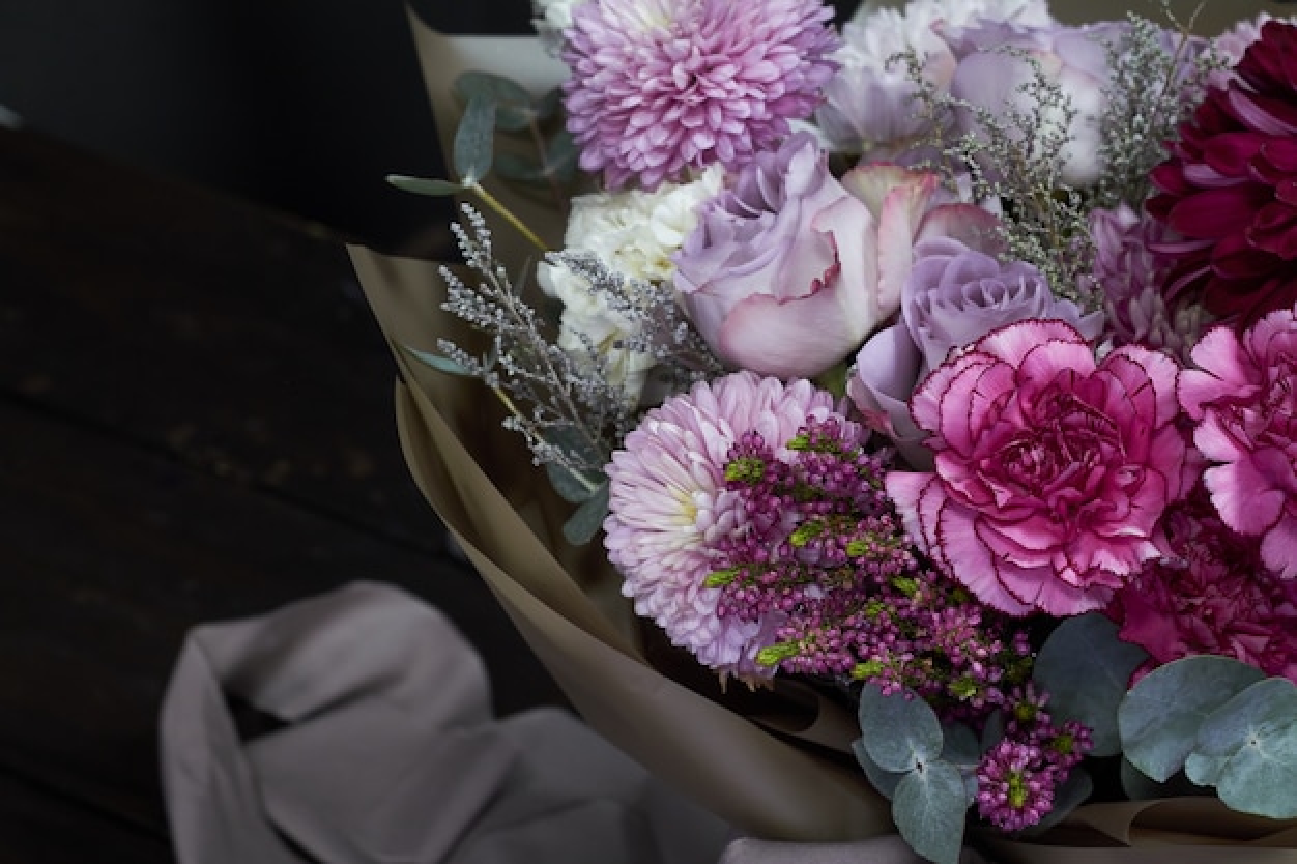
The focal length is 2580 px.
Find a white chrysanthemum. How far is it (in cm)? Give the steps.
Position in the image: (697, 506)
Opposite edges: (668, 637), (726, 376)
Apparent span = √((726 − 668)² + (637 − 376)²) = 267 px
True span ≈ 6.5 cm
Depth = focal length × true span ÷ apparent span = 2580 × 6.5 ÷ 267 = 62.8 cm
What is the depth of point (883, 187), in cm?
65.3
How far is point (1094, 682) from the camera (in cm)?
63.2
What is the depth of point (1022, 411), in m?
0.596
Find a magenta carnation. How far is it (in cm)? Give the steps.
Position in the image: (1045, 467)
Opposite edges: (970, 589), (1121, 347)
Apparent span = √((1121 − 970)² + (589 − 347)²) = 285 px
True span ≈ 6.6 cm
Depth = focal length × true span ÷ apparent span = 2580 × 6.6 ÷ 285 = 59.7 cm
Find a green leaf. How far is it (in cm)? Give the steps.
Position in the image: (1177, 709)
Opposite edges: (1126, 757), (1233, 659)
Apparent span = √((1233 − 1126)² + (757 − 659)²) = 145 px
True span ≈ 3.4 cm
Depth = focal length × true span ÷ apparent span = 2580 × 3.4 ÷ 145 = 60.5 cm
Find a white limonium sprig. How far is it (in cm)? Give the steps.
Position in the image: (535, 376)
Opposite edges: (452, 226), (606, 504)
Apparent span = √((606 − 452)² + (504 − 226)²) = 318 px
True span ≈ 8.3 cm
Depth = focal length × true span ÷ apparent span = 2580 × 8.3 ÷ 318 = 67.3 cm
